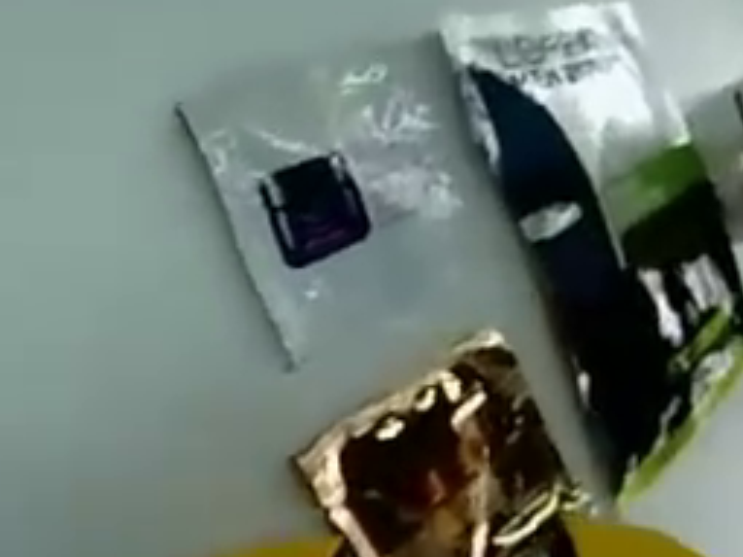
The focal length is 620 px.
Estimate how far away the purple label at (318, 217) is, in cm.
13.9
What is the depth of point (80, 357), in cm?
10.1
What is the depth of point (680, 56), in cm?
26.6
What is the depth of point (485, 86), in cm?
17.4
